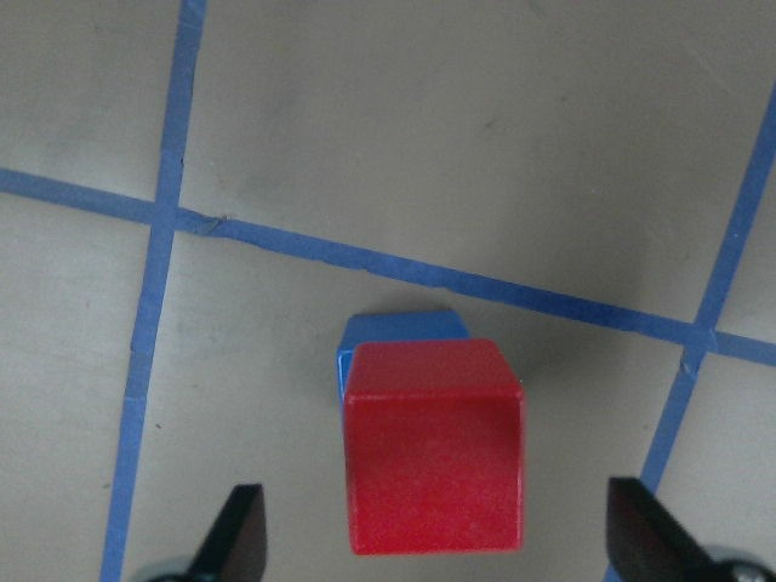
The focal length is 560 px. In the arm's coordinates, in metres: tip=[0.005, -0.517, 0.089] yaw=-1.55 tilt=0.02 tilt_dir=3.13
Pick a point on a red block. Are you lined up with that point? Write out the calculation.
Red block: at (432, 406)
Where the gripper would land: (431, 494)
Gap right in the image ≈ 0.000 m
Gap up in the image ≈ 0.028 m
Image right, in the arm's axes = (cos(yaw), sin(yaw)) = (cos(-1.55), sin(-1.55)) = (0.021, -1.000)
Image up, in the arm's axes = (-sin(yaw), cos(yaw)) = (1.000, 0.021)
Move = gap right · image right + gap up · image up = 0.000 · (0.021, -1.000) + 0.028 · (1.000, 0.021) = (0.028, 0.001) m
Target = tip + move = (0.005, -0.517) + (0.028, 0.001) = (0.033, -0.516) m
Distance to move = √(0.028² + 0.001²) = 0.028 m
Lined up (within 0.02 m)? 0.028 ≥ 0.02, so no
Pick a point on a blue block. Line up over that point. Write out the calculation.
Blue block: at (421, 324)
Where the gripper would land: (431, 494)
Gap right in the image ≈ 0.001 m
Gap up in the image ≈ 0.035 m
Image right, in the arm's axes = (cos(yaw), sin(yaw)) = (cos(-1.55), sin(-1.55)) = (0.021, -1.000)
Image up, in the arm's axes = (-sin(yaw), cos(yaw)) = (1.000, 0.021)
Move = gap right · image right + gap up · image up = 0.001 · (0.021, -1.000) + 0.035 · (1.000, 0.021) = (0.035, 0.000) m
Target = tip + move = (0.005, -0.517) + (0.035, 0.000) = (0.040, -0.517) m
Distance to move = √(0.035² + 0.000²) = 0.035 m
Lined up before moving (within 0.02 m)? 0.035 ≥ 0.02, so no
